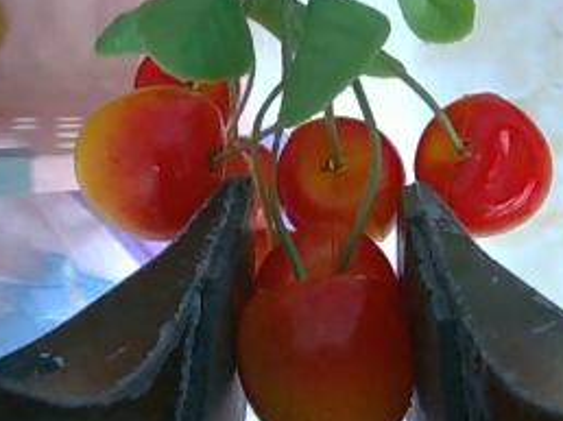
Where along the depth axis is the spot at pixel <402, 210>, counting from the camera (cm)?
13.4 centimeters
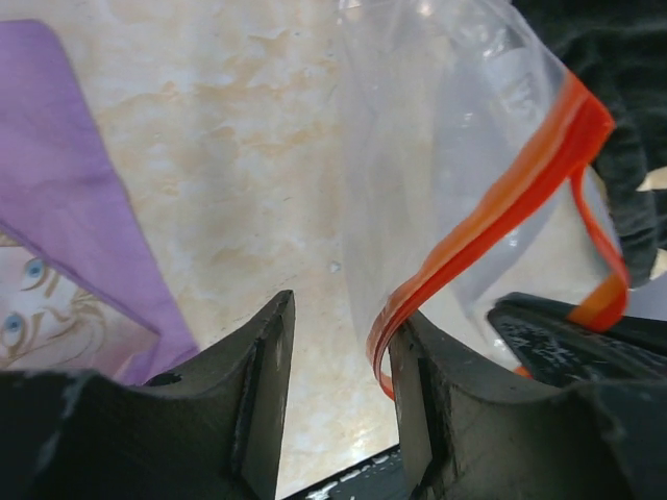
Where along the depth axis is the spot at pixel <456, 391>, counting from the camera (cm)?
6.5 centimeters
